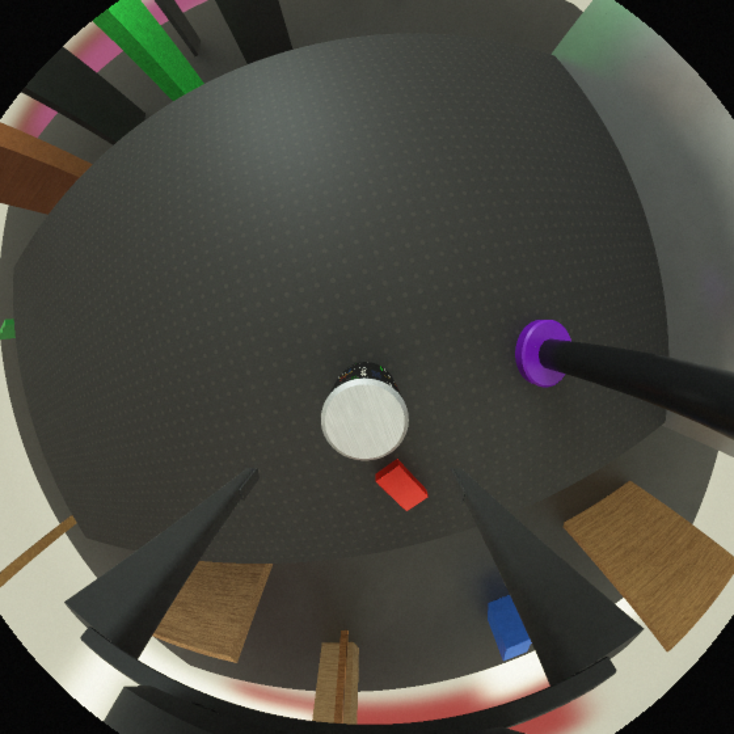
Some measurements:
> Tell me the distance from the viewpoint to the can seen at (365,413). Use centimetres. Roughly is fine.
About 22 cm
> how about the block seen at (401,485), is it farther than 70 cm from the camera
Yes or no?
No
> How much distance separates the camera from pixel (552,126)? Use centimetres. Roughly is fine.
About 26 cm
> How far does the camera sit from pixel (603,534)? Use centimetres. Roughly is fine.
About 106 cm
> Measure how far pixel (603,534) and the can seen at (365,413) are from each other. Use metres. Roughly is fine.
About 2.02 m
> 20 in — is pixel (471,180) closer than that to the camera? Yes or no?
Yes
